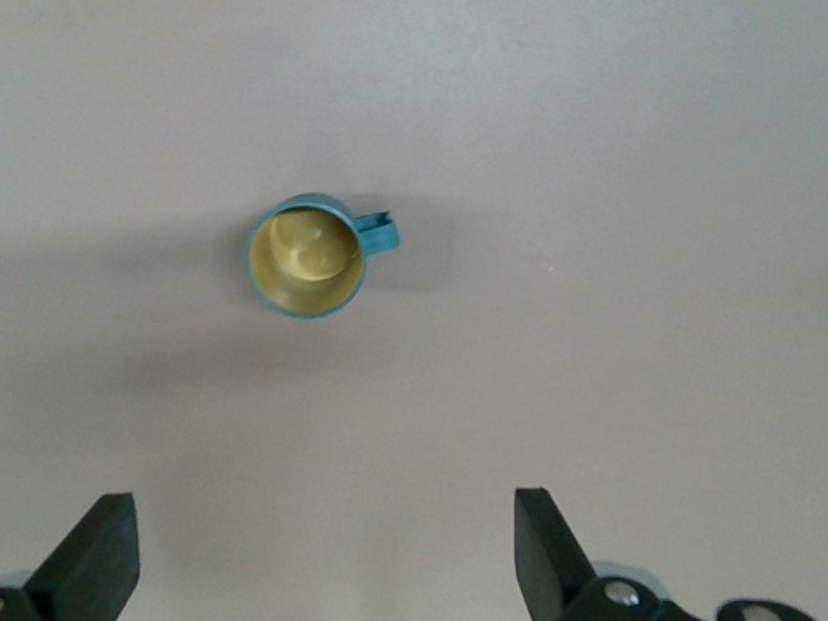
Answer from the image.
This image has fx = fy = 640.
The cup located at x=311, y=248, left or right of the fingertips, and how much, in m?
left: 0.033 m
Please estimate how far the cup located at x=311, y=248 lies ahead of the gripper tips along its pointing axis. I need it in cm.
around 36.9 cm
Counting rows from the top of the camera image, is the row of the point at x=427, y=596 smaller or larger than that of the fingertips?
larger
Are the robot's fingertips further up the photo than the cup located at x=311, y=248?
no
